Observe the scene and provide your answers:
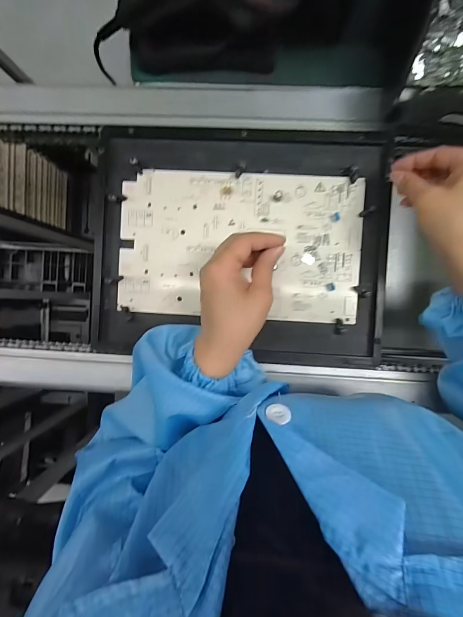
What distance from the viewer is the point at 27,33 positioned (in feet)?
3.54

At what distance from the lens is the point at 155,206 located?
15.41 inches

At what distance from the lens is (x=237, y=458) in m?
0.22

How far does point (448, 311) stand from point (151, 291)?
31.9cm

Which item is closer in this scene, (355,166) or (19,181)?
(355,166)

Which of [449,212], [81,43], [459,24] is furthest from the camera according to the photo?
[81,43]

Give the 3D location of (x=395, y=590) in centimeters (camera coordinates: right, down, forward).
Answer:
(8.0, 13.7, 15.6)

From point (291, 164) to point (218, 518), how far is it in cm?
35.9

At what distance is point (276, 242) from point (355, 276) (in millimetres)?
132

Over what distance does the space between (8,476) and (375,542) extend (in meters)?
1.09

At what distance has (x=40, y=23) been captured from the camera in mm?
1074

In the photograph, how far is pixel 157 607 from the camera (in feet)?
0.56

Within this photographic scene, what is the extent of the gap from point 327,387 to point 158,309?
0.23 m

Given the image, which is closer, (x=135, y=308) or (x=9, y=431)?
(x=135, y=308)

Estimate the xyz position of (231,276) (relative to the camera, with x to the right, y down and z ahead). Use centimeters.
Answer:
(0.0, -2.8, 28.1)

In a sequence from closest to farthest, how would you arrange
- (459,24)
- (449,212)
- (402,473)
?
1. (402,473)
2. (449,212)
3. (459,24)

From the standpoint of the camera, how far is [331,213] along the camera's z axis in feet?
1.25

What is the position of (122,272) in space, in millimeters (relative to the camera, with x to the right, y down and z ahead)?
(-136, -44, 397)

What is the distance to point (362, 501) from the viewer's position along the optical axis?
18.5cm

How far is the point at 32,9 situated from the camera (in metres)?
1.05

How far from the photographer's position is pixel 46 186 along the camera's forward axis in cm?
84.4

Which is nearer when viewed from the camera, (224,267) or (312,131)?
(224,267)

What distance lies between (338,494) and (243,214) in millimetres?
302
